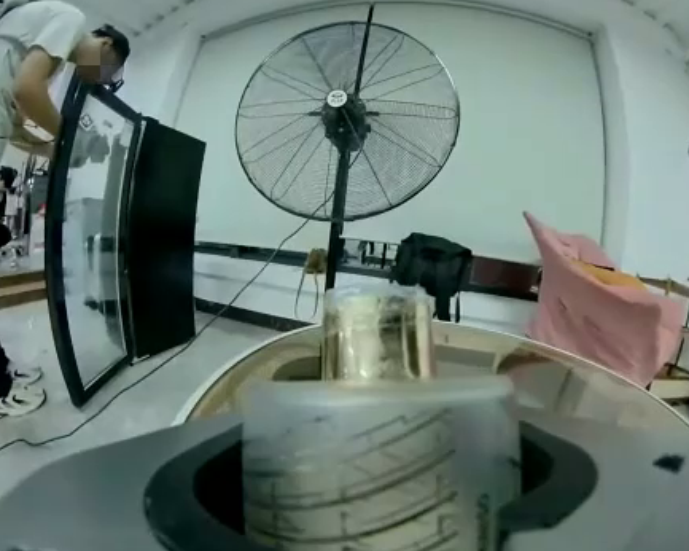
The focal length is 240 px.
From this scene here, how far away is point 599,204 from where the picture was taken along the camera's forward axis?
1091 mm

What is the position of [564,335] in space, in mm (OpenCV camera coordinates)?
(890, 246, 724)

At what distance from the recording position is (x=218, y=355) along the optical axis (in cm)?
125.0

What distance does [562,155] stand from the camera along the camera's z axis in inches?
45.62

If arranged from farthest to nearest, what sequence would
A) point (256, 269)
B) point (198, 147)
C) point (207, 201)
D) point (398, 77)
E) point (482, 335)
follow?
point (207, 201) → point (256, 269) → point (198, 147) → point (398, 77) → point (482, 335)

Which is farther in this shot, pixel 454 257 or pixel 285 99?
pixel 454 257

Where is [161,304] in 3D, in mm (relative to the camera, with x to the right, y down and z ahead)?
(-959, 146, 1120)

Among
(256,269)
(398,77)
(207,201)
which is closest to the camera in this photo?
(398,77)

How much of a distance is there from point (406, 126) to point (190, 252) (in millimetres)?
1244

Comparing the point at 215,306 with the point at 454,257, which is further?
the point at 215,306

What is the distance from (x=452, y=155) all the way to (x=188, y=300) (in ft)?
6.146

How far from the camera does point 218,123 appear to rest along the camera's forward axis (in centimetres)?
196.2

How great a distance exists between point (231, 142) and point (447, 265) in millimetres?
2050

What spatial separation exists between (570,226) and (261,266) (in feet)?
7.265

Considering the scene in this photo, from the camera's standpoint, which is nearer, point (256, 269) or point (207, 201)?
point (256, 269)

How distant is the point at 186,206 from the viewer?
3.854 feet

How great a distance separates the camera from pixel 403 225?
155.1 cm

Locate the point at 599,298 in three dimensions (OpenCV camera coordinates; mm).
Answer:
(889, 78, 567)

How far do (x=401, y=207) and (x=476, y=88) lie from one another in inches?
42.45

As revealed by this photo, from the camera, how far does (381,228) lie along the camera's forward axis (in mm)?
1603

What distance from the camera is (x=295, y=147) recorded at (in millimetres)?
791

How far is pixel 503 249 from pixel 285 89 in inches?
58.38

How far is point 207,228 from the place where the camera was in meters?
2.041
